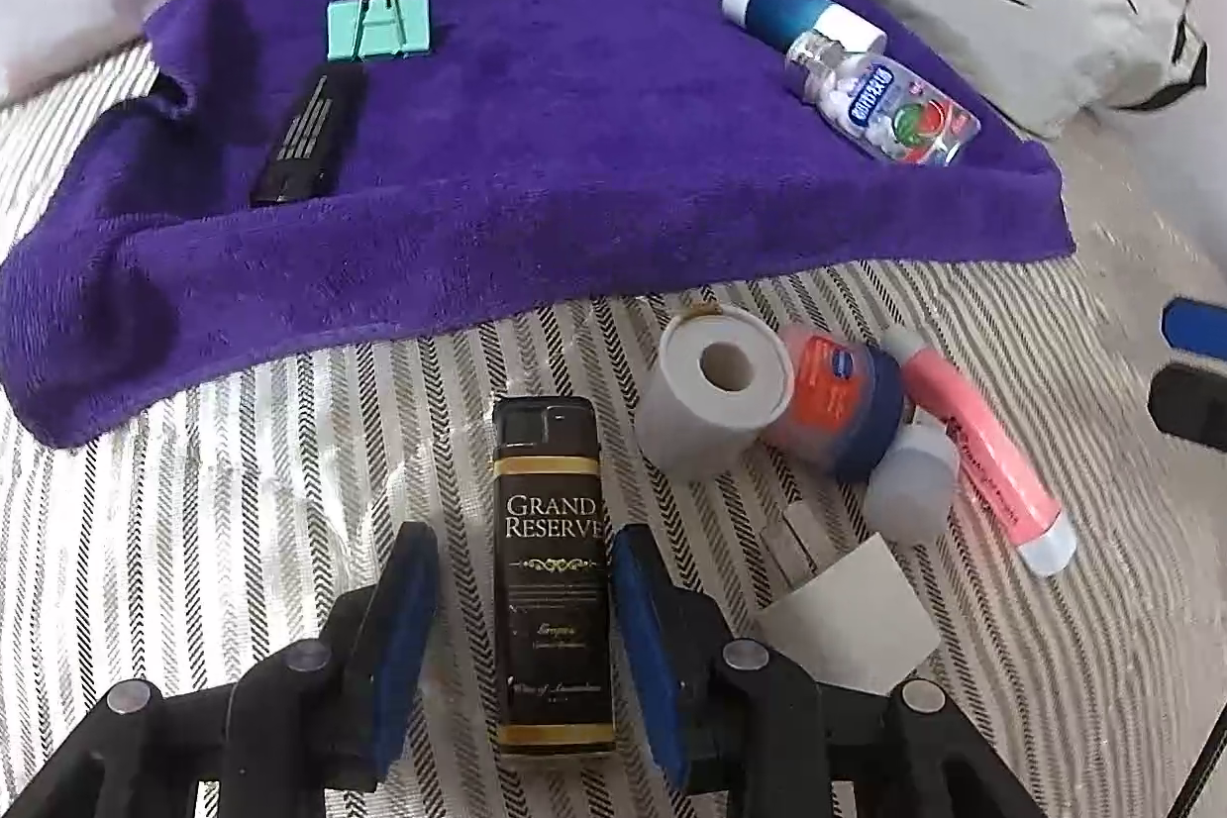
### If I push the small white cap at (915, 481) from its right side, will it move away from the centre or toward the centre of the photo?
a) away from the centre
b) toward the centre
b

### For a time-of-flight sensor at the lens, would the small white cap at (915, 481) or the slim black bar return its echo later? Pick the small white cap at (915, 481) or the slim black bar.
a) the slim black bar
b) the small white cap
a

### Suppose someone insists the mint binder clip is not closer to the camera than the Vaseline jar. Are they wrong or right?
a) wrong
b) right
b

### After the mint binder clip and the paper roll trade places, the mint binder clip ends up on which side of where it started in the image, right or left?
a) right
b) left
a

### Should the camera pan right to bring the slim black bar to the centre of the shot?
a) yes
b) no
b

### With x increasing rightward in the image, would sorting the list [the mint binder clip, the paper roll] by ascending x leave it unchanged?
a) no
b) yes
b

